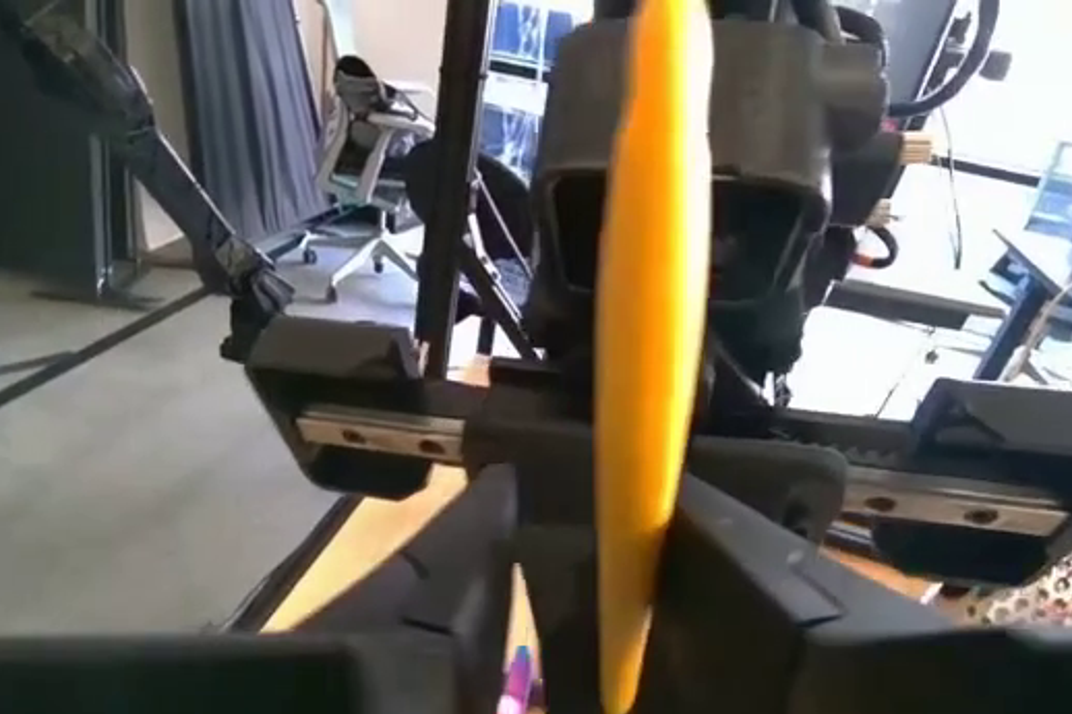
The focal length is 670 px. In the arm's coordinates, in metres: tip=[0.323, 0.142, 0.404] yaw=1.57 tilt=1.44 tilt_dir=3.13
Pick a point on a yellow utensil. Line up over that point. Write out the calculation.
Yellow utensil: at (654, 270)
Spot straight below the gripper: (542, 681)
Offset right in the picture ≈ -0.002 m
Offset up in the picture ≈ -0.018 m (measured in the arm's xy plane; from this camera angle, the point appears above the landing spot)
Picture right, in the arm's axes = (cos(yaw), sin(yaw)) = (cos(1.57), sin(1.57)) = (0.001, 1.000)
Picture up, in the arm's axes = (-sin(yaw), cos(yaw)) = (-1.000, 0.001)
Move = offset right × picture right + offset up × picture up = -0.002 × (0.001, 1.000) + (-0.018) × (-1.000, 0.001) = (0.018, -0.002) m
Goal = tip + move = (0.323, 0.142) + (0.018, -0.002) = (0.341, 0.140) m
Length of the move = √(0.018² + (-0.002)²) = 0.018 m
Lined up already (within 0.02 m)? 0.018 < 0.02, so yes
